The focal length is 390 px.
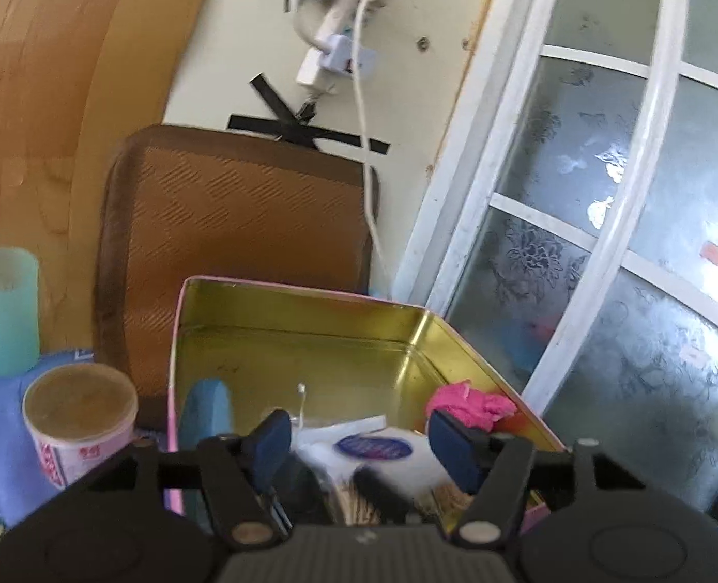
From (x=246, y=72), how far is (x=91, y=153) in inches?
7.44

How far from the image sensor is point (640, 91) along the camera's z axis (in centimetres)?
37.3

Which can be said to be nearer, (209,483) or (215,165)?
(209,483)

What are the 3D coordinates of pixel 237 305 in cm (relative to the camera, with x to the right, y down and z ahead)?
(-13.2, 1.4, 40.4)

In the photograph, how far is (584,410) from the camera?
1.405 ft

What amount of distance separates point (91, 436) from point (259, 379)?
0.663 ft

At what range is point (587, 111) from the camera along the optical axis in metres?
0.448

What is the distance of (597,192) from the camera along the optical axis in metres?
0.443

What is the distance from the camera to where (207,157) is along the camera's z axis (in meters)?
0.371

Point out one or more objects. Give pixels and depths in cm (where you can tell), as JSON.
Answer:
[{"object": "blue oval label", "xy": [375, 451]}, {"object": "mint mug", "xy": [0, 313]}, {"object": "brown lid", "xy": [80, 412], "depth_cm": 19.2}, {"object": "window", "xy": [615, 231]}]

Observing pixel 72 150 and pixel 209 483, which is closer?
pixel 209 483

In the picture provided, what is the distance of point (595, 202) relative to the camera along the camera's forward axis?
0.447 m

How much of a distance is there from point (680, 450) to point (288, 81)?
0.641m

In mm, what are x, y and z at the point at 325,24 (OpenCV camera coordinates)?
(-39, -307, 362)

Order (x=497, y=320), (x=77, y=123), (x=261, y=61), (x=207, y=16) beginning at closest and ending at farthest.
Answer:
(x=77, y=123)
(x=207, y=16)
(x=261, y=61)
(x=497, y=320)

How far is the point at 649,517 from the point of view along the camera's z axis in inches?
1.87

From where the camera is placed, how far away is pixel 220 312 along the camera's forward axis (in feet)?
1.310

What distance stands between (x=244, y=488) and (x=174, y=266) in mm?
370
